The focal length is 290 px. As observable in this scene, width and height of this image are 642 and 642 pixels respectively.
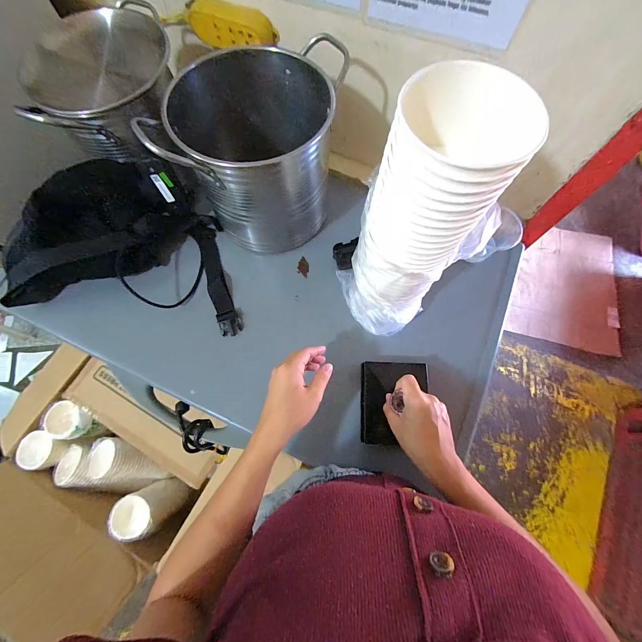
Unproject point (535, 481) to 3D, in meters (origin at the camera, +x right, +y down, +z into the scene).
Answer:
(0.857, 0.640, 1.167)

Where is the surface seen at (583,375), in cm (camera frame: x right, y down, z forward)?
(115.2, 23.8, 128.3)

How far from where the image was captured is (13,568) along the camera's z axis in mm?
712

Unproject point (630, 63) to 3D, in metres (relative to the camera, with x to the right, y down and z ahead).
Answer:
(0.402, -0.335, 0.379)

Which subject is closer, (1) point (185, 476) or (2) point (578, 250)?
(1) point (185, 476)

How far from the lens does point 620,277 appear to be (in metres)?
1.496

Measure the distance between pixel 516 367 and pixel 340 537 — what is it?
4.602 ft

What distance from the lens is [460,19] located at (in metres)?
0.408

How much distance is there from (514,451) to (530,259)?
3.121 ft

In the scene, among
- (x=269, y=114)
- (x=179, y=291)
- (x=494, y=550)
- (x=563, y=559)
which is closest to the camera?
(x=494, y=550)

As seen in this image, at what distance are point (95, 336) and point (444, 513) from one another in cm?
60.5

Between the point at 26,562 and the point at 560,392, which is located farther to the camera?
the point at 560,392

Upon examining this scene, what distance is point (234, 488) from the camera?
0.315 m

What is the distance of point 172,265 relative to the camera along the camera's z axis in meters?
0.564

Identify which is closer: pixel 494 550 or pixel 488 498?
pixel 494 550

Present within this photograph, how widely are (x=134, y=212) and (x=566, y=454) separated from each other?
1665 millimetres

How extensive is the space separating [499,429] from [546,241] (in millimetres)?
1026

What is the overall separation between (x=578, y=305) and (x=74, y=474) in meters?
2.180

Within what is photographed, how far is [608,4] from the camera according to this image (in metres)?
0.356

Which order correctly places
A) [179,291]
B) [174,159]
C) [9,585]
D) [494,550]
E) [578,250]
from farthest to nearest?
[578,250], [9,585], [179,291], [174,159], [494,550]

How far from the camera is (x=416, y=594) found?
0.564 ft

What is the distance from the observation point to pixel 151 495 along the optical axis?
0.909 m

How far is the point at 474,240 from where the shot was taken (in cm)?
33.7
